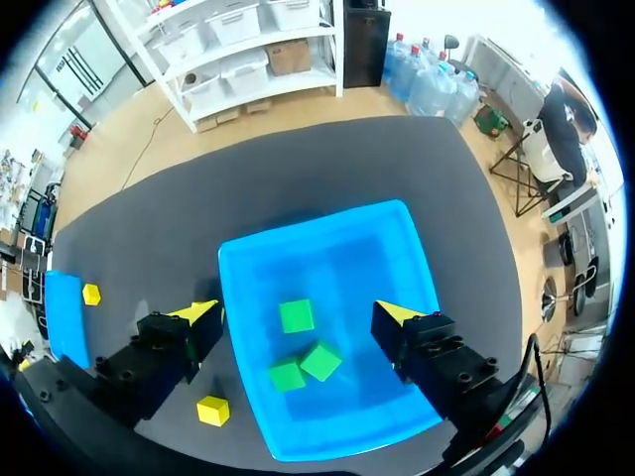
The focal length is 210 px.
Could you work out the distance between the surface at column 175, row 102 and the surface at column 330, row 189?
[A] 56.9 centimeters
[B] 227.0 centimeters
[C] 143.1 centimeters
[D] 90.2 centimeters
C
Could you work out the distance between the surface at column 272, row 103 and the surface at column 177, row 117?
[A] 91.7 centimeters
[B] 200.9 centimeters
A
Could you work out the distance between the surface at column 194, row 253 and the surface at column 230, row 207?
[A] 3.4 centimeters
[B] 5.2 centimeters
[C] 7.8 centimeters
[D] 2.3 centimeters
C
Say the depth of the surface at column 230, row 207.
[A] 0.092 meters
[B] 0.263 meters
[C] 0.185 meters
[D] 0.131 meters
B
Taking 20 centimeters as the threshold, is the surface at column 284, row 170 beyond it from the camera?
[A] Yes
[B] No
A
